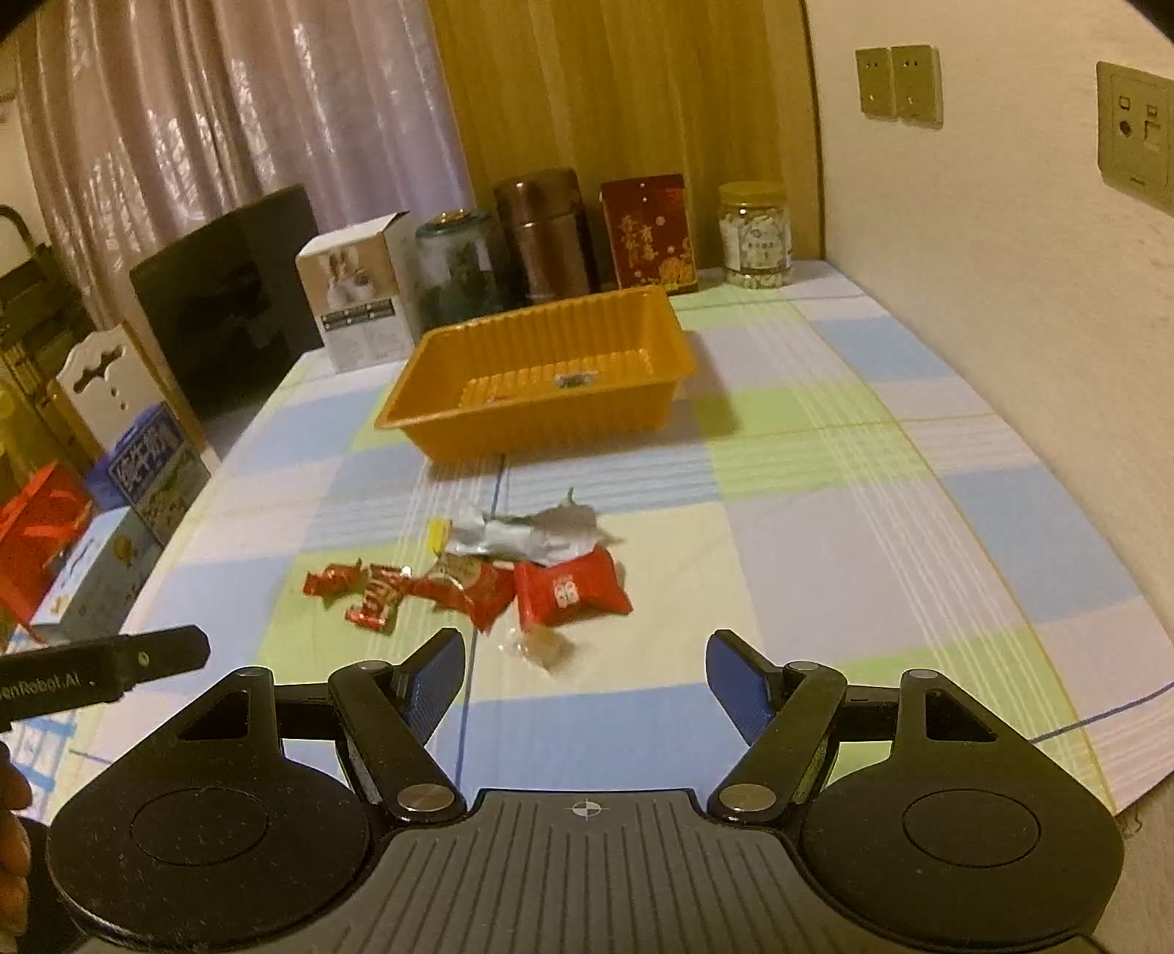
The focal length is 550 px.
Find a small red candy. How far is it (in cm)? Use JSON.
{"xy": [552, 594], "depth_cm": 32.1}
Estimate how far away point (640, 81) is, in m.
0.562
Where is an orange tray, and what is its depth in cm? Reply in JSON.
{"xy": [519, 369], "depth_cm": 59.3}
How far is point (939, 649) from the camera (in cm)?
25.7
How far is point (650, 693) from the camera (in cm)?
28.1
